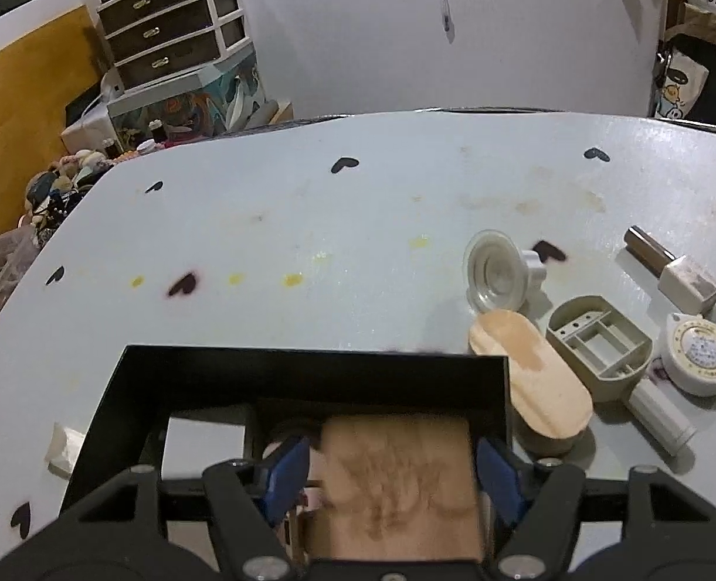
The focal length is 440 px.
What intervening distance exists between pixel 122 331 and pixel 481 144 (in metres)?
0.382

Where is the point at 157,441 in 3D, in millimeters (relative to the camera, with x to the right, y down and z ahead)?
(-119, 85, 224)

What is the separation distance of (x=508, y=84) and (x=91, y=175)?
1.111m

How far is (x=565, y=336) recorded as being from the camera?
0.230m

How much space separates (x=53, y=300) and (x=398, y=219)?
37.2 centimetres

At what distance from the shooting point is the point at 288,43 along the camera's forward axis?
1.102 metres

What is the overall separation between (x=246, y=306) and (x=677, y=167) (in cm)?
43.3

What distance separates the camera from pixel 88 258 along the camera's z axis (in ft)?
1.406

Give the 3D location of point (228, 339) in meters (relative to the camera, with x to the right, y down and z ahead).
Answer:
(-0.092, 0.034, 0.300)

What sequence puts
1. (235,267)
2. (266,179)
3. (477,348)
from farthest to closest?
(266,179), (235,267), (477,348)

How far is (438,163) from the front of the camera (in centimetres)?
40.5

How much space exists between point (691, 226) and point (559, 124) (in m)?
0.199

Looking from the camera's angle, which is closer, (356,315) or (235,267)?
(356,315)

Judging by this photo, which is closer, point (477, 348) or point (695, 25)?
point (477, 348)

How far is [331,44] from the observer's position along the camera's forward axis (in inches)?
42.92

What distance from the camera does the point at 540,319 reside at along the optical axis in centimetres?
26.0

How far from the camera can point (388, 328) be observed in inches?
11.00

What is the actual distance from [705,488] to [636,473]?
0.167m

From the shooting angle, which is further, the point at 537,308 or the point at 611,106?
the point at 611,106

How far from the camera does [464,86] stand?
3.608 feet

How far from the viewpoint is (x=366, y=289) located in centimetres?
30.7

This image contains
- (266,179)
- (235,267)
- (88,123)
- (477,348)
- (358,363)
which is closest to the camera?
(358,363)

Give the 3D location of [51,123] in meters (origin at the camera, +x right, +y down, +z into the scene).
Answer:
(-0.915, -0.517, 0.990)
